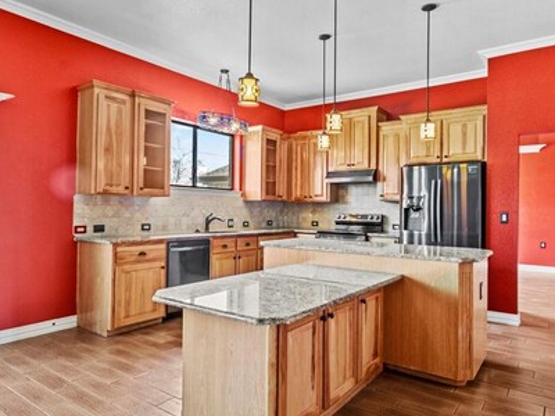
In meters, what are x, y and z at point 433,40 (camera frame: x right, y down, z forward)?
(1.67, -1.80, 4.49)

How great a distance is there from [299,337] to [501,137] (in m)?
3.81

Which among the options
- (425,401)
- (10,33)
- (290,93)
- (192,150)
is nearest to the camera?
(425,401)

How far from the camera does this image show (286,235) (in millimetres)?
6262

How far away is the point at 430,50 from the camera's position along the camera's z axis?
4.76m

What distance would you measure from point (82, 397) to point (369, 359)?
1923 mm

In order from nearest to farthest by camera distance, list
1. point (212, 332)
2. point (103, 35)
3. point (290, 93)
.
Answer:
point (212, 332), point (103, 35), point (290, 93)

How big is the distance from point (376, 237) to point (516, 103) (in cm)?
233

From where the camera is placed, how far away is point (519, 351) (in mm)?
3730

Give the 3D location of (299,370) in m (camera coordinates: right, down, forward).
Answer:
(0.11, 0.83, 2.14)

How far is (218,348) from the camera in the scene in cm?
211

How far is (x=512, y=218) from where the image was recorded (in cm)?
461

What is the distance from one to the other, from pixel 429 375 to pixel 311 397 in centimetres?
121

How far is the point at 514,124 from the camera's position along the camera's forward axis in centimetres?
463

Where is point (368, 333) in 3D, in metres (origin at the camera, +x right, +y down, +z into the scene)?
(0.62, 0.86, 2.89)

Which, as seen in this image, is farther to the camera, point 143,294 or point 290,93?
point 290,93

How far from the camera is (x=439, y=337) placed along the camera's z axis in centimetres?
298

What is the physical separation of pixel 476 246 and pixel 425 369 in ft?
7.18

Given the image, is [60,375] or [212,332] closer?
[212,332]

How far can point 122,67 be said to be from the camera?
4635 millimetres

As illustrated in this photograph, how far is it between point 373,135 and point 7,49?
14.5 feet

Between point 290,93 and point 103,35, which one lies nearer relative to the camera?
point 103,35

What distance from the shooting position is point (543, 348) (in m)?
3.81
